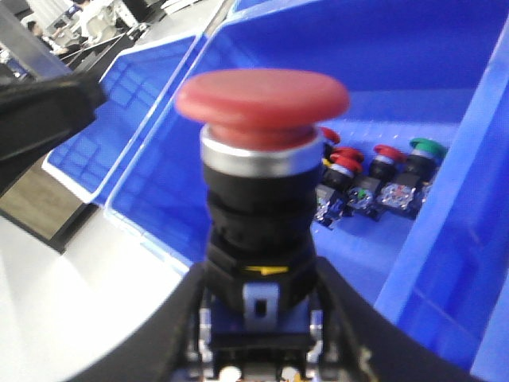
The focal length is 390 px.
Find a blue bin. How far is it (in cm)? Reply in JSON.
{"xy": [141, 79], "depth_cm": 94.8}
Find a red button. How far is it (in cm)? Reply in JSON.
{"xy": [257, 109], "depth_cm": 7.5}
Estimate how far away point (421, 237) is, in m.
0.208
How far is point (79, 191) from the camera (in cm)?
61.6
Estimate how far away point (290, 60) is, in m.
0.559
